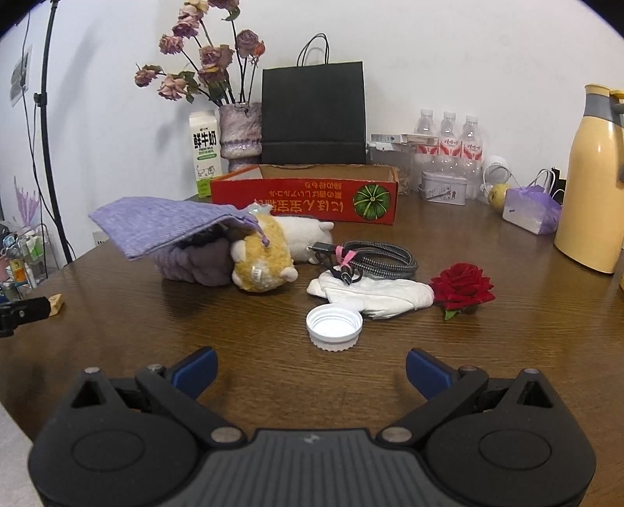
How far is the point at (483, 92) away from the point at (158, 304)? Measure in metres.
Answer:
0.854
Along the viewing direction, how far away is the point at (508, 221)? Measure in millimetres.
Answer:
493
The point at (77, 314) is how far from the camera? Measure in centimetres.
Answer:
24.6
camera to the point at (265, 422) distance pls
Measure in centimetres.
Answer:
15.3
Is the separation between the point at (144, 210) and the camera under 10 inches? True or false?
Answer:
true
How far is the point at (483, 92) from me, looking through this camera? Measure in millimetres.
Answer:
548
